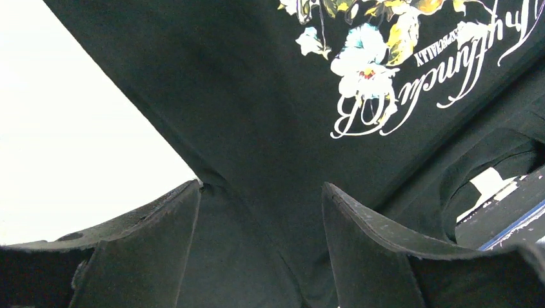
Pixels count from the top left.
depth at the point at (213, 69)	20.6 cm
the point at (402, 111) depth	25.2 cm
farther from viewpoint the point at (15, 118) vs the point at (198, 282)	The point at (198, 282)
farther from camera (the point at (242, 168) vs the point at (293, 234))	The point at (293, 234)
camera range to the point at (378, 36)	22.7 cm
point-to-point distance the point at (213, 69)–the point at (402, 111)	17.0 cm
